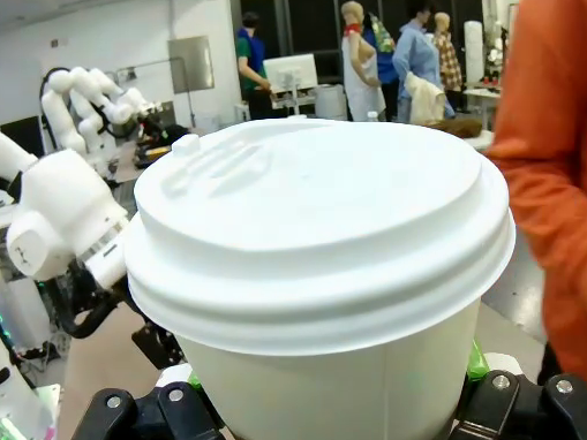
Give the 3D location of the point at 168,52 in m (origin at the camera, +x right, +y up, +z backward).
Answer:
(-1.876, 2.481, -5.724)

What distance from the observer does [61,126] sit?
1.836 m

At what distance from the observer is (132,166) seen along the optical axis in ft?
6.976

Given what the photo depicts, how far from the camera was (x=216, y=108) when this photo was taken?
6.187 metres

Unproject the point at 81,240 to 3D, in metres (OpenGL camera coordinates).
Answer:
(-0.256, -0.025, -0.462)

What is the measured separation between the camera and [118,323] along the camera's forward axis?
0.830m

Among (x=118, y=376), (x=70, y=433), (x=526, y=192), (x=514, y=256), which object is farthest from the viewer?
(x=514, y=256)

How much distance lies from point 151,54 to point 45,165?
6015mm

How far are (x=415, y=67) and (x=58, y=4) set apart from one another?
194.26 inches

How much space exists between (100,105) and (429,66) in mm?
2147

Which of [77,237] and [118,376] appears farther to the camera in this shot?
[118,376]

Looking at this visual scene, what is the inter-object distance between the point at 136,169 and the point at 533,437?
2166mm

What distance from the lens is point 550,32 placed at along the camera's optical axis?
0.355 m

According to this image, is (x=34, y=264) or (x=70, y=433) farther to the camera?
(x=70, y=433)

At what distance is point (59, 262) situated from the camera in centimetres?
47.5

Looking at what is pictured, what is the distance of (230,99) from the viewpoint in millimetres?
6209

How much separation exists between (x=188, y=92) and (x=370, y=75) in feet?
12.422

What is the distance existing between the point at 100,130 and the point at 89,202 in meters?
2.551

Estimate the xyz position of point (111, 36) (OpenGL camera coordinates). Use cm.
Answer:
(-271.4, 268.4, -537.4)

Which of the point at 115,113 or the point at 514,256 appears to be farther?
the point at 514,256

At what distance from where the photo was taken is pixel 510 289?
2231 millimetres

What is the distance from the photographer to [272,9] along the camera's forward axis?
228.99 inches

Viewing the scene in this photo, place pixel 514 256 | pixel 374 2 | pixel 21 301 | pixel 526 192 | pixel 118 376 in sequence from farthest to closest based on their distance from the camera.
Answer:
1. pixel 374 2
2. pixel 514 256
3. pixel 21 301
4. pixel 118 376
5. pixel 526 192
